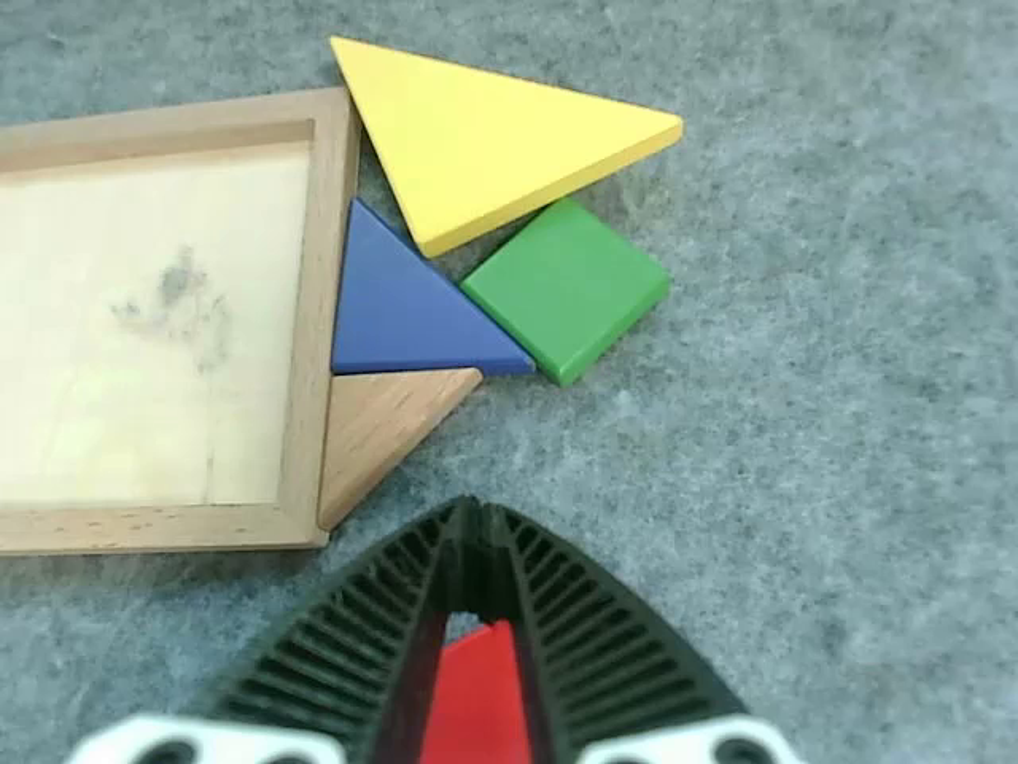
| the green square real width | 3.4 centimetres. |
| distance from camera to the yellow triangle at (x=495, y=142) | 17.1 centimetres. |
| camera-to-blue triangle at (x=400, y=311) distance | 16.7 centimetres. |
